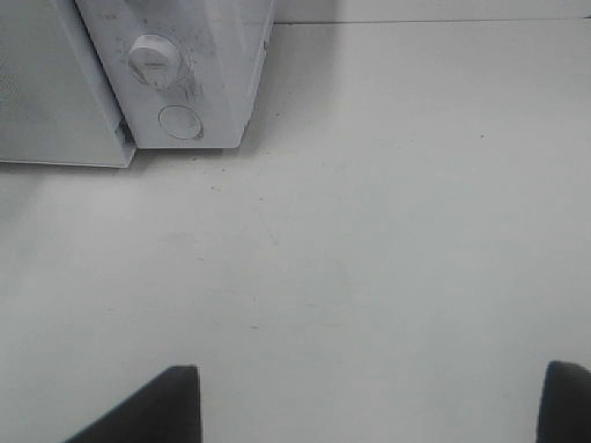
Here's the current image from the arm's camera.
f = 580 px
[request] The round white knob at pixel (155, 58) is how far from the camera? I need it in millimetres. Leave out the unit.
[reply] 435
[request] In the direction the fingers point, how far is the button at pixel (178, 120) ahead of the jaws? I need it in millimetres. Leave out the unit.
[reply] 409
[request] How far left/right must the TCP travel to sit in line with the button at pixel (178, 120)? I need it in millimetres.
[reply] left by 155
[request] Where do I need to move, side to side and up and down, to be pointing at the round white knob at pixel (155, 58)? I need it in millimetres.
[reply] left by 152; up by 54
